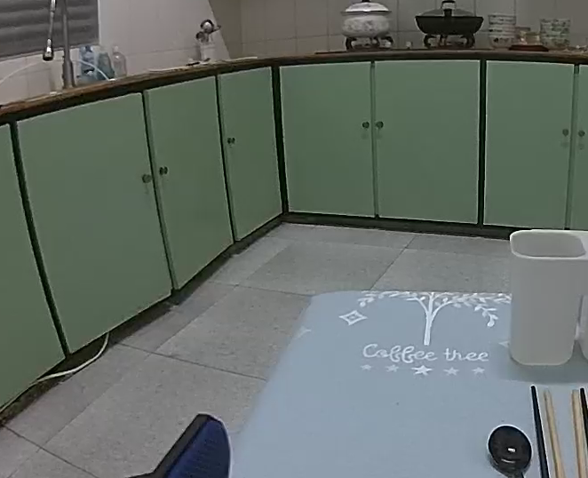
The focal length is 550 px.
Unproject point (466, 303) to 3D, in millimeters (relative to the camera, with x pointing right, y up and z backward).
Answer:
(207, -78, -631)

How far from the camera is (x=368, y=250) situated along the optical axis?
7.177ft

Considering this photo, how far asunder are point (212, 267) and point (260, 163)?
1.680 feet

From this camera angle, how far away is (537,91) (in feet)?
6.151

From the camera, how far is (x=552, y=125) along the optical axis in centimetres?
189.3

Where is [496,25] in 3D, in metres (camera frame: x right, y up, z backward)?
(0.778, 0.882, -1.981)

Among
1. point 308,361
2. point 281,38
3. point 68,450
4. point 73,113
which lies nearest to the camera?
point 308,361

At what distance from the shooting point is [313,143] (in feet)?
7.986

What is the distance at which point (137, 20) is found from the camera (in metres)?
2.311

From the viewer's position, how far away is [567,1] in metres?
2.132

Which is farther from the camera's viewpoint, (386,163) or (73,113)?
(386,163)

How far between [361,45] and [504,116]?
793 millimetres

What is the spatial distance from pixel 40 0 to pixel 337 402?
2032 millimetres

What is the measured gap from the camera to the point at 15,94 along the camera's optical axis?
5.966 feet

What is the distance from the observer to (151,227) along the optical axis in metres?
1.783

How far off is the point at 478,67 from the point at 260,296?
3.909 feet

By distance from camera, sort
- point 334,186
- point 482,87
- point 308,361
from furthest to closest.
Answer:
1. point 334,186
2. point 482,87
3. point 308,361

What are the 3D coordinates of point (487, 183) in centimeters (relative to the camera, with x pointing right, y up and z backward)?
(77.8, 23.1, -210.7)

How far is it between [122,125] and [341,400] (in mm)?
1373

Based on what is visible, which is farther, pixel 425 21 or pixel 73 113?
pixel 425 21

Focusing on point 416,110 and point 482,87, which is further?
point 416,110

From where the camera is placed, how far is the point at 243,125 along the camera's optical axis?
225.7 cm

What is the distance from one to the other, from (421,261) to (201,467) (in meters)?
2.002
